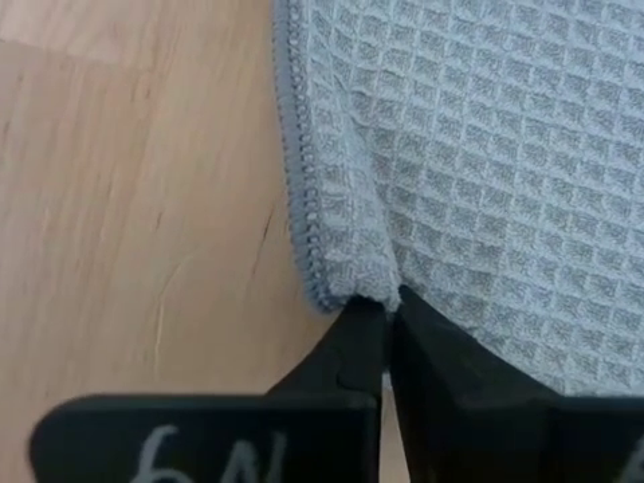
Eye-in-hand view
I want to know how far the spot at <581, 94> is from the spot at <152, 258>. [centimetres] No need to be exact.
12 cm
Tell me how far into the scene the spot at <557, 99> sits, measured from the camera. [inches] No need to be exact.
5 in
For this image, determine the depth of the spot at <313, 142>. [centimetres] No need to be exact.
11 cm
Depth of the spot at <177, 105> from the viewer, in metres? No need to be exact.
0.11 m
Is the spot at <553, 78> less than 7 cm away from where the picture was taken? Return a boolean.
false
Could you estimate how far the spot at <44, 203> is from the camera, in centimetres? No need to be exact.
11 cm
